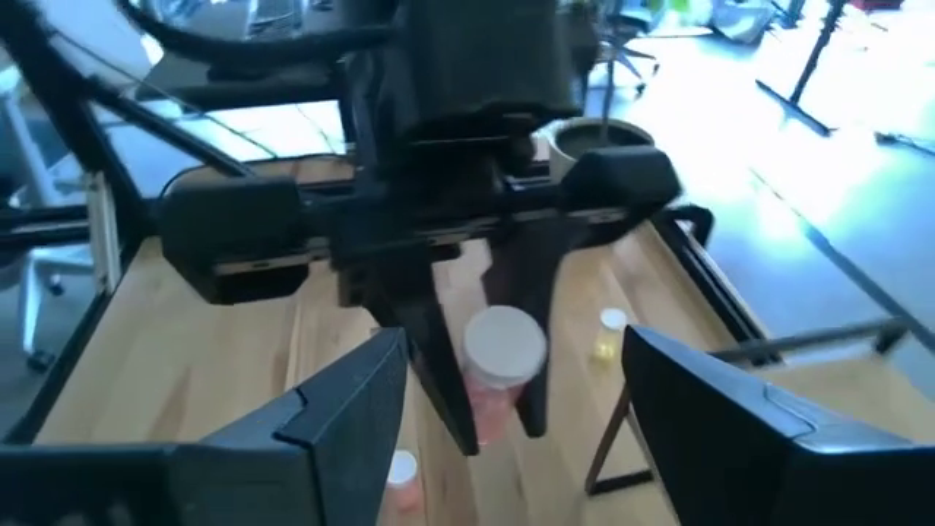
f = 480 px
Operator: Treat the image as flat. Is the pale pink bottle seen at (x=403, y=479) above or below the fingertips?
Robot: below
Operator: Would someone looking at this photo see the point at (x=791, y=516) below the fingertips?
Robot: yes
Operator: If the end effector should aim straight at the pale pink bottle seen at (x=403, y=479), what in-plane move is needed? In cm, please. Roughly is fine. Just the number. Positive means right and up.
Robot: [-7, -22]
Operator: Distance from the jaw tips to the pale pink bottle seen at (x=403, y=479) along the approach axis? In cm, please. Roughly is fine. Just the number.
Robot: 18
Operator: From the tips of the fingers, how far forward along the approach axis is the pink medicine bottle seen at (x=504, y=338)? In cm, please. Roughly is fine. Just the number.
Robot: 5
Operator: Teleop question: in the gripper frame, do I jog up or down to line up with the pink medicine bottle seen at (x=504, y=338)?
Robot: down
